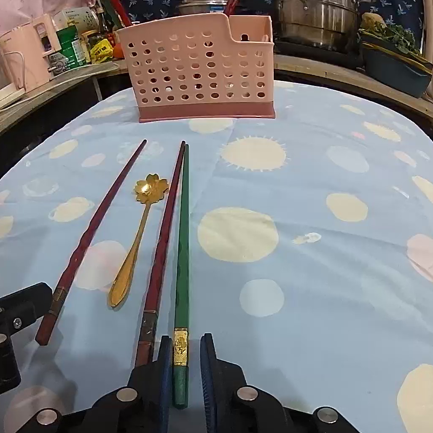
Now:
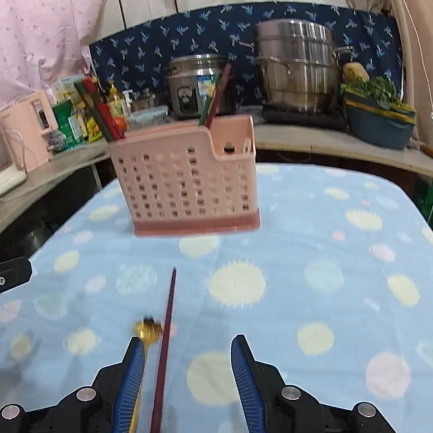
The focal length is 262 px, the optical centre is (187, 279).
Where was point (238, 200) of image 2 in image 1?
[254, 87]
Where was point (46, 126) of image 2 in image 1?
[48, 48]
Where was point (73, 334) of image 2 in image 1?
[62, 205]
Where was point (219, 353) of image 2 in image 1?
[238, 209]
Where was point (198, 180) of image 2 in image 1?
[212, 64]
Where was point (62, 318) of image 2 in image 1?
[51, 194]
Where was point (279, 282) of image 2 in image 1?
[301, 156]
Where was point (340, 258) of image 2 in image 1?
[362, 150]
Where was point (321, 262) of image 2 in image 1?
[343, 149]
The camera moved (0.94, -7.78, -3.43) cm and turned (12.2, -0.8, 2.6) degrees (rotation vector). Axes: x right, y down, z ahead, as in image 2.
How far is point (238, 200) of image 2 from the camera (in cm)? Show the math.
In image 1: (254, 87)
Lens distortion: too large to triangulate
Depth: about 32.0 cm
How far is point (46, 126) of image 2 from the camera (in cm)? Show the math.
In image 1: (48, 48)
Lens distortion: too large to triangulate
Depth: about 65.1 cm
